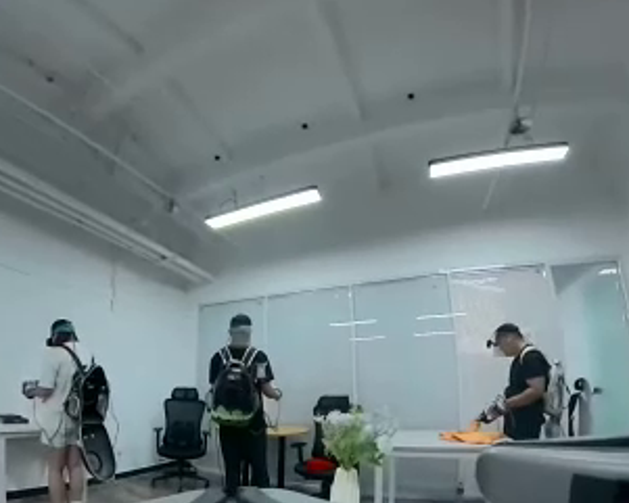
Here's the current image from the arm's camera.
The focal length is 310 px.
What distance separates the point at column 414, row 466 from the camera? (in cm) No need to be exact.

285 cm

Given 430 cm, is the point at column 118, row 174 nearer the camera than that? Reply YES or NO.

YES

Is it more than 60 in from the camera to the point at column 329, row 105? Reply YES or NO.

YES

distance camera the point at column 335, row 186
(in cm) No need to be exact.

428 cm

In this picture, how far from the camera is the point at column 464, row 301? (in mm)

3505 mm

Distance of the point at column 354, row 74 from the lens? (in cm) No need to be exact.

303 cm

